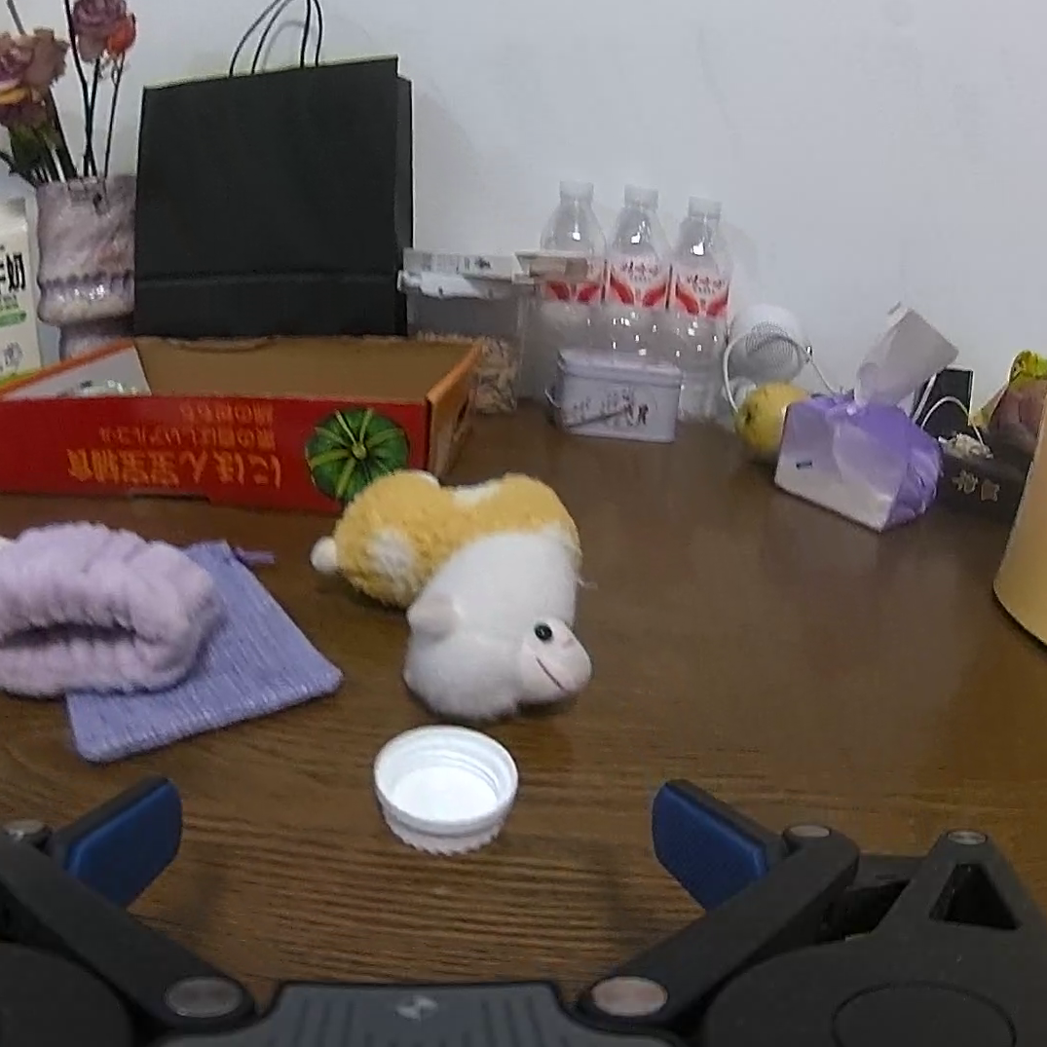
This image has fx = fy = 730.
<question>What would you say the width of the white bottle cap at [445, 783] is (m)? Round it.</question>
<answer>0.04 m</answer>
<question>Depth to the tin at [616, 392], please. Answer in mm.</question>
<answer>579 mm</answer>
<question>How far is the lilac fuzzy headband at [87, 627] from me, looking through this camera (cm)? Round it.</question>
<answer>25 cm</answer>
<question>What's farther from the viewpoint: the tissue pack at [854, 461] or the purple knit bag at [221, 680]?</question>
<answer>the tissue pack</answer>
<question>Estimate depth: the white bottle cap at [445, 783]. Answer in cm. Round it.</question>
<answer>21 cm</answer>
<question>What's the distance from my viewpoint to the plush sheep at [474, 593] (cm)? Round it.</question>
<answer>25 cm</answer>
